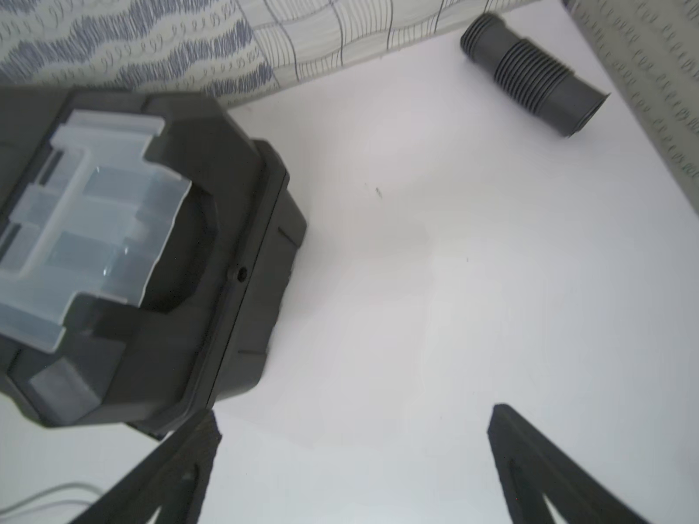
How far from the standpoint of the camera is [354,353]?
0.957 ft

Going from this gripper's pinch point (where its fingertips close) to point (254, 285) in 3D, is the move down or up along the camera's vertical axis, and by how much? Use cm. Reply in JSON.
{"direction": "up", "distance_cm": 3.2}

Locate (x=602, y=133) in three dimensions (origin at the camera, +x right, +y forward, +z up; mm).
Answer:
(265, 304, 125)

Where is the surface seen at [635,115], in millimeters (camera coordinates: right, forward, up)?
(330, 335, 158)

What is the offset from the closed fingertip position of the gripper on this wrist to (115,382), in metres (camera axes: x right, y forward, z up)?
(-0.122, 0.057, -0.008)

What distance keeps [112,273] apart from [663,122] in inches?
19.58

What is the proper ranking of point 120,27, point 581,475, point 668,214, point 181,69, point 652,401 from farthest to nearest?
point 181,69
point 120,27
point 668,214
point 652,401
point 581,475

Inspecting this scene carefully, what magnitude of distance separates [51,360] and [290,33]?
40.1cm

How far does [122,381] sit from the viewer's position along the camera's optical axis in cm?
15.6

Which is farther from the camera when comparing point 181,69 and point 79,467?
point 181,69

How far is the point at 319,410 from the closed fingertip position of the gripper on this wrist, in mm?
206

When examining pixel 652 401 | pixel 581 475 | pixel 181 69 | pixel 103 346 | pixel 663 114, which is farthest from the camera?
pixel 181 69

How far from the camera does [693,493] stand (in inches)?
8.39

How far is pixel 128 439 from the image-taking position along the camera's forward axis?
31.3cm

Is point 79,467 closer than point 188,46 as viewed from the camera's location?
Yes

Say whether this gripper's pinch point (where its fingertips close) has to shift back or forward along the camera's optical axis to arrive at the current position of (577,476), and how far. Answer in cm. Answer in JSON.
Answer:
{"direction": "back", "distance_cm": 3.0}

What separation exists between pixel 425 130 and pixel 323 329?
24.9 centimetres

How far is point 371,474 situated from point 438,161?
0.993 feet

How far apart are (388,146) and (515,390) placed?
0.897ft

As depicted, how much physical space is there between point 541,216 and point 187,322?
1.059 feet

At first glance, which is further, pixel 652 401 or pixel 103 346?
pixel 652 401

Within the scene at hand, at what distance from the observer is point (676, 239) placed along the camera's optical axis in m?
0.260

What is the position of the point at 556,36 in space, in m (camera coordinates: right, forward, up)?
(0.252, 0.353, 0.257)

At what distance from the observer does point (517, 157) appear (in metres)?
0.317

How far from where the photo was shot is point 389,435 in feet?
0.864

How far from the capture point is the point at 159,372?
6.93 inches

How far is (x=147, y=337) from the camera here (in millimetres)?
163
